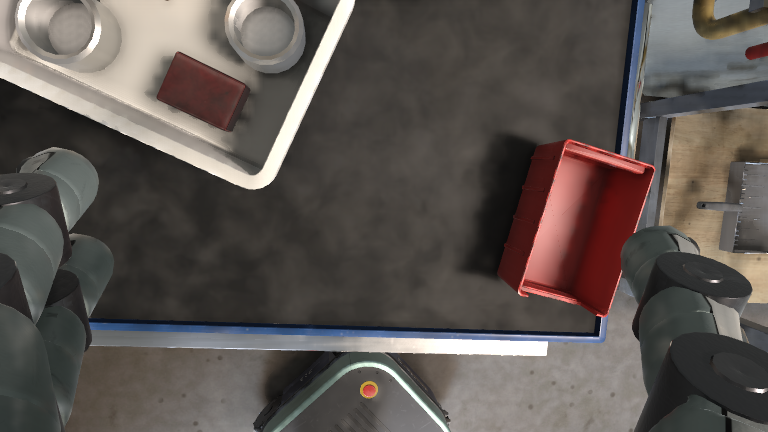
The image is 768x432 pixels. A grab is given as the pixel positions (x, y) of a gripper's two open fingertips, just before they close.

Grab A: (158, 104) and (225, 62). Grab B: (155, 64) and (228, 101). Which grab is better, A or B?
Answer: A

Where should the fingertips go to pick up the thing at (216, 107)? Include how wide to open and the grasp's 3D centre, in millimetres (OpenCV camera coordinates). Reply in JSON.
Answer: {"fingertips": [[193, 128], [223, 62]], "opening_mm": 72, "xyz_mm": [-175, -121, 495]}

